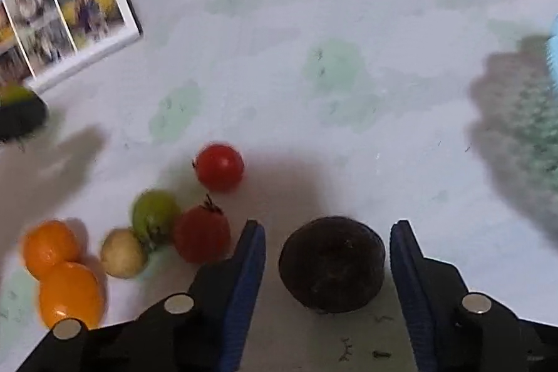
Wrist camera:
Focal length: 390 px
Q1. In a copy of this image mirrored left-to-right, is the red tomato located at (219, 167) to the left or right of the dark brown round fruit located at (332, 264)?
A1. right

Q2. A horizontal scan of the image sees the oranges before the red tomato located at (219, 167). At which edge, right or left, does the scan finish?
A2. right

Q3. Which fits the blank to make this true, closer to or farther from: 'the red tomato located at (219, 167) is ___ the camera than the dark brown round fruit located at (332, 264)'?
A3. farther from

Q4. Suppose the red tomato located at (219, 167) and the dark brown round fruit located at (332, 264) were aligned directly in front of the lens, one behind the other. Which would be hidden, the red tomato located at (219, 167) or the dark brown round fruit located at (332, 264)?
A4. the red tomato

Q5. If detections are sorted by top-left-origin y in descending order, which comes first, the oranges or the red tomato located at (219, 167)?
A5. the oranges

